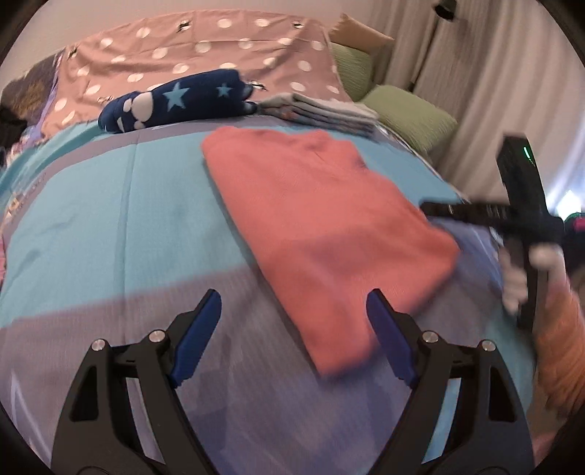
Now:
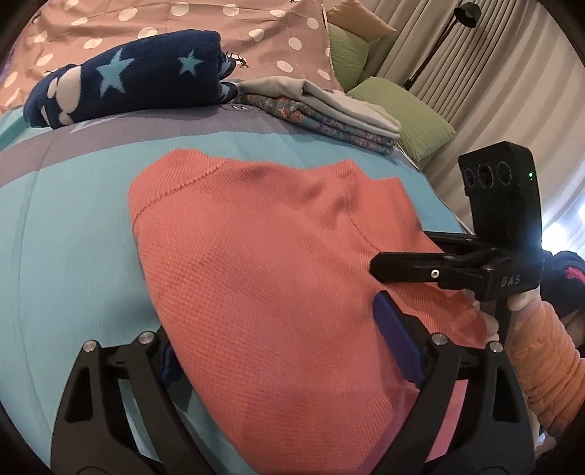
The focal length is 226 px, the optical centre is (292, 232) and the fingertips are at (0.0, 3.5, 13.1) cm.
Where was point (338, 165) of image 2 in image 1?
[312, 134]
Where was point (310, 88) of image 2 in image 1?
[298, 97]
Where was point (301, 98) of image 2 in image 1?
[293, 104]
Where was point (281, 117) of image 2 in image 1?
[285, 118]
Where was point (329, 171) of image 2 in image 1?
[305, 136]
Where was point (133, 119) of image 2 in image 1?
[192, 123]
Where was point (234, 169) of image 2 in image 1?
[250, 131]
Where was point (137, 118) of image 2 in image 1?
[195, 123]
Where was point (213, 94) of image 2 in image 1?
[240, 109]
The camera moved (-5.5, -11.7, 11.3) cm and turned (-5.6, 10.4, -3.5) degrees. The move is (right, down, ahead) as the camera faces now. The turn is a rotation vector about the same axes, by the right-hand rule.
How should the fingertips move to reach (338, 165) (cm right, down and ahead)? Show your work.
Match in image 1: (312, 134)
Lens distortion: small
Corrected for the turn = (312, 134) rotated by (5.6, -10.4, 3.5) degrees = (278, 107)
Parallax in x = 278 - 338 = -60 px
Pixels from centre = 278 - 292 = -14 px
Depth = (focal length × move right - pixels from centre × move ahead) / parallax = (226 × (-5.5) - (-14) × 11.3) / (-60) = (-1243 - (-158.2)) / (-60) = -1084.8 / (-60) = 18.1 cm
Right of the camera ≈ 3.9 cm
Down from the camera ≈ -5.5 cm
Offset = (right, down, depth) - fingertips = (3.9, -5.5, 18.1) - (0.0, 3.5, 13.1) = (3.9, -9.0, 5.0) cm
Between the fingers? no
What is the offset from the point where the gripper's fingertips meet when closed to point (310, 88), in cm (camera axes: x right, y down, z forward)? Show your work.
Match in image 1: (298, 97)
Lens distortion: large, but it mostly cancels out here
Corrected for the turn = (298, 97) rotated by (5.6, -10.4, 3.5) degrees = (265, 63)
Parallax in x = 265 - 310 = -45 px
Pixels from centre = 265 - 292 = -27 px
Depth = (focal length × move right - pixels from centre × move ahead) / parallax = (226 × (-5.5) - (-27) × 11.3) / (-45) = (-1243 - (-305.1)) / (-45) = -937.9 / (-45) = 20.8 cm
Right of the camera ≈ 2.0 cm
Down from the camera ≈ -15.5 cm
Offset = (right, down, depth) - fingertips = (2.0, -15.5, 20.8) - (0.0, 3.5, 13.1) = (2.0, -19.0, 7.7) cm
Between the fingers? no
